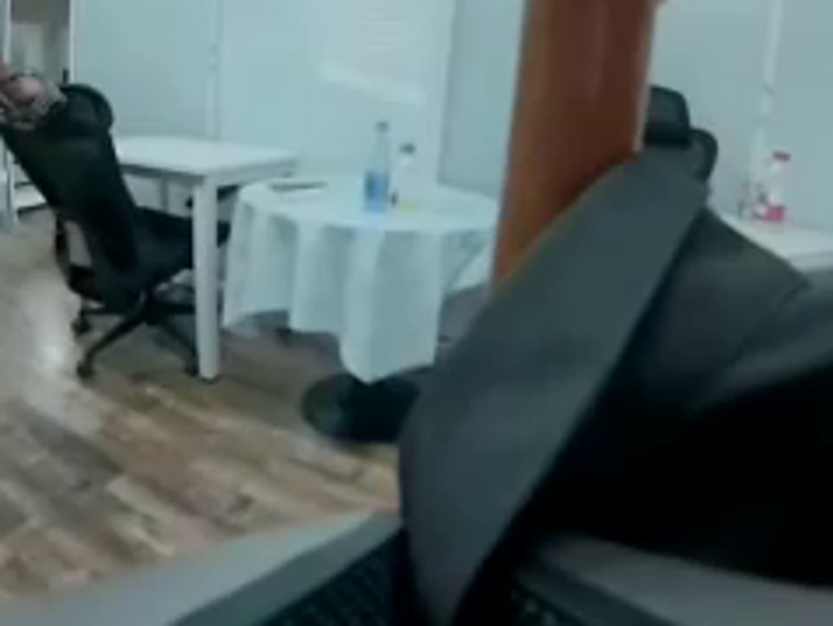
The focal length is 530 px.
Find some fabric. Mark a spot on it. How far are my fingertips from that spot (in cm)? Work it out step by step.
Where the fingertips would meet: at (440, 500), depth ≈ 11.0 cm
Fabric: at (316, 260), depth ≈ 123.1 cm
Forward = object depth - fingertip depth = 123.1 - 11.0 = 112.1 cm
Right of the fingertips ≈ -21.4 cm
Down from the fingertips ≈ -4.7 cm
Total distance = √(forward² + right² + down²) = √(112.1² + (-21.4)² + (-4.7)²) = 114.2 cm
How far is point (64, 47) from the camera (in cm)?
296.2
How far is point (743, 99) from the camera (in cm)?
158.0
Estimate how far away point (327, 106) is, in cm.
211.7
